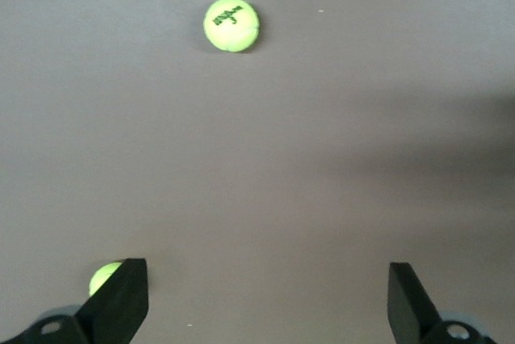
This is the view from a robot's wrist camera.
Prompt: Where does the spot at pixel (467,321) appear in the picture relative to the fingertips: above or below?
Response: below

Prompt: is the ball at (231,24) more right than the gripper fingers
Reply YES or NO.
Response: NO

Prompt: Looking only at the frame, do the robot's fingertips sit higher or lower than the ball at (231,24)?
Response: lower

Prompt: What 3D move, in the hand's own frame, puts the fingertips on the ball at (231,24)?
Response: 69 mm left, 162 mm up and 361 mm forward

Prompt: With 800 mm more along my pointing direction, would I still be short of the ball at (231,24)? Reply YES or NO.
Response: NO

